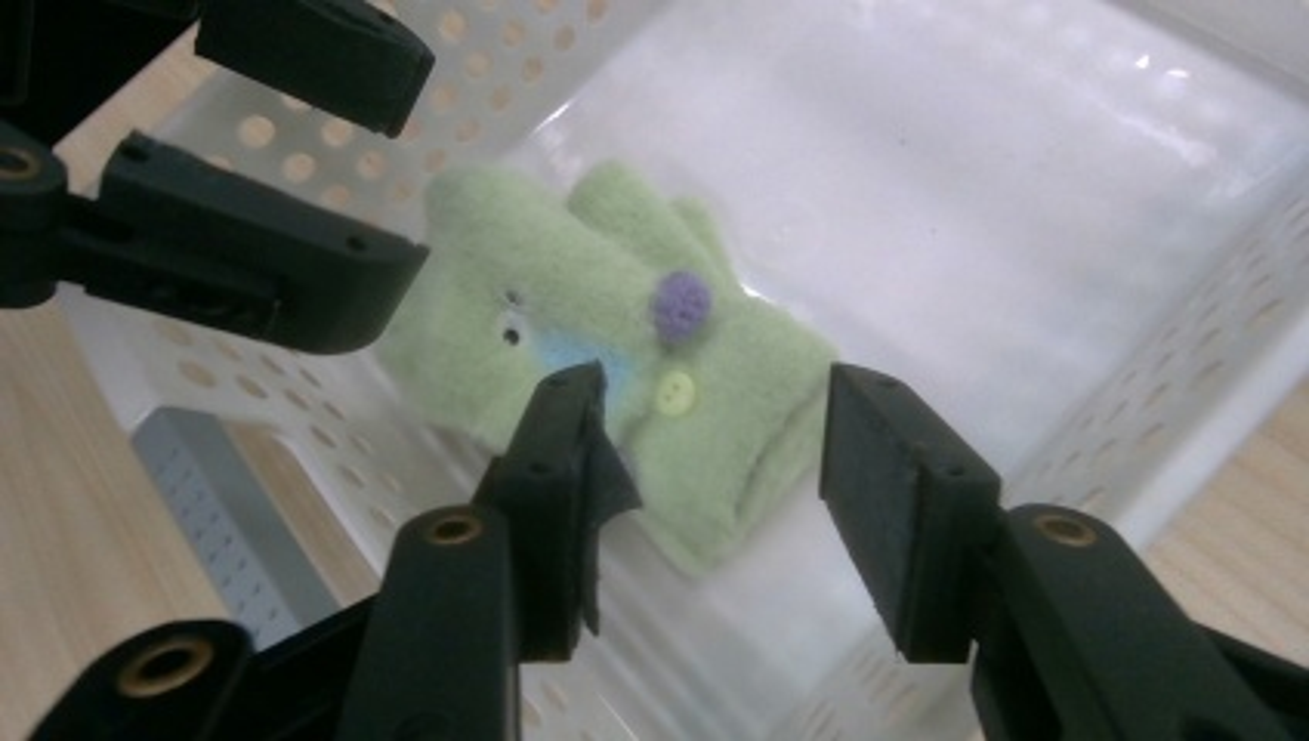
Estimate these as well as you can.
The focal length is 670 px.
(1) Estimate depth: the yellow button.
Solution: 164 mm
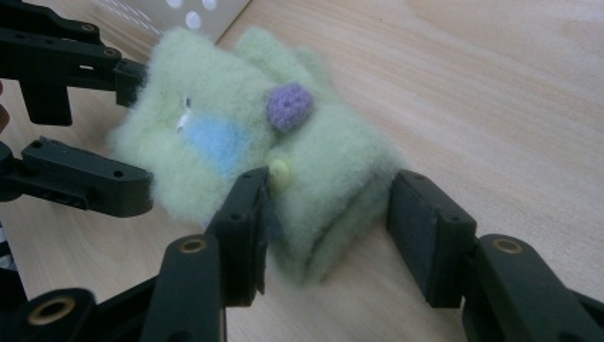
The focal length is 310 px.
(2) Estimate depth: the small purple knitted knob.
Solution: 87 mm
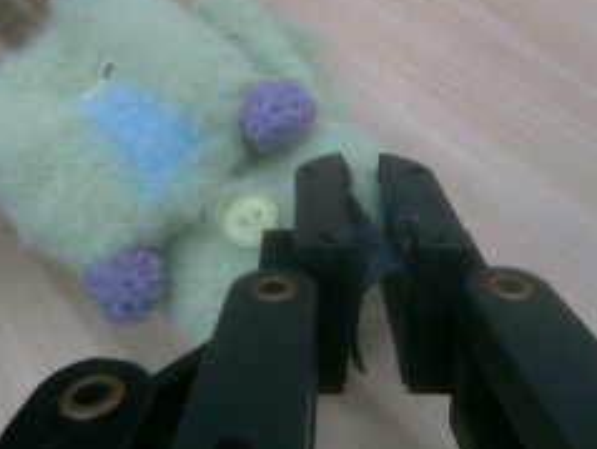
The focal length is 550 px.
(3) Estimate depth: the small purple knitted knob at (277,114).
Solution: 93 mm
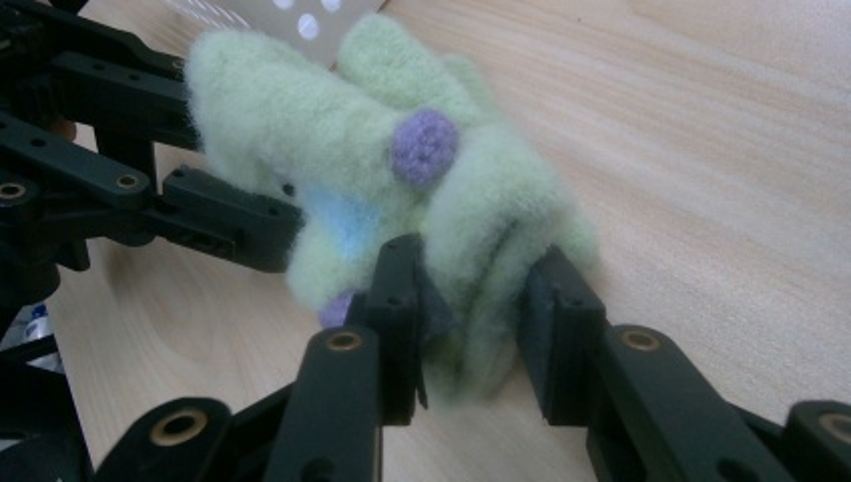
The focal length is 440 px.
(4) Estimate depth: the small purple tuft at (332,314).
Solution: 96 mm
